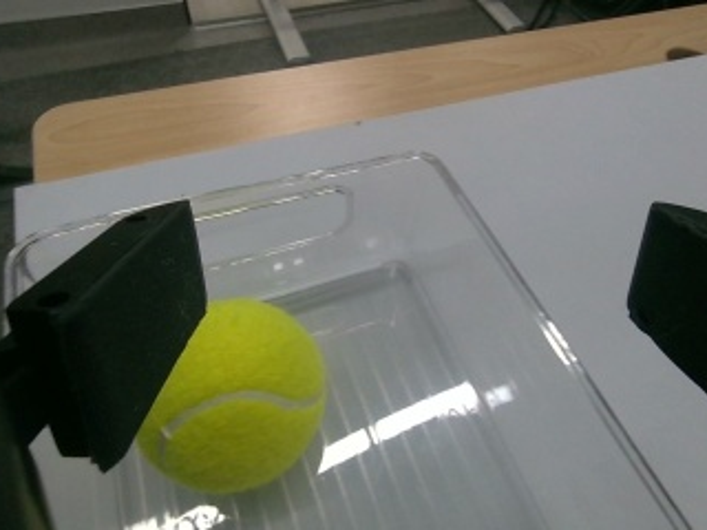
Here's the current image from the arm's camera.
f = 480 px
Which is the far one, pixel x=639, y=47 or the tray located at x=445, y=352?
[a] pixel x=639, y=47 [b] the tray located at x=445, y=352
a
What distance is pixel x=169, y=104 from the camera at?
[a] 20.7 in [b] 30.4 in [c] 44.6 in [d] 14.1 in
d
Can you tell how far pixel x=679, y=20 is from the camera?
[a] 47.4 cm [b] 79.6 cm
a
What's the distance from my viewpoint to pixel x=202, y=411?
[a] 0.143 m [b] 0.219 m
a
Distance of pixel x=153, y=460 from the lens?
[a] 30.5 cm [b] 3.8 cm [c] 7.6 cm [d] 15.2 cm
d
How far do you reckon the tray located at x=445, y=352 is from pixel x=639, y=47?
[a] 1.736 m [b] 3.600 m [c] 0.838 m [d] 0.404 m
d
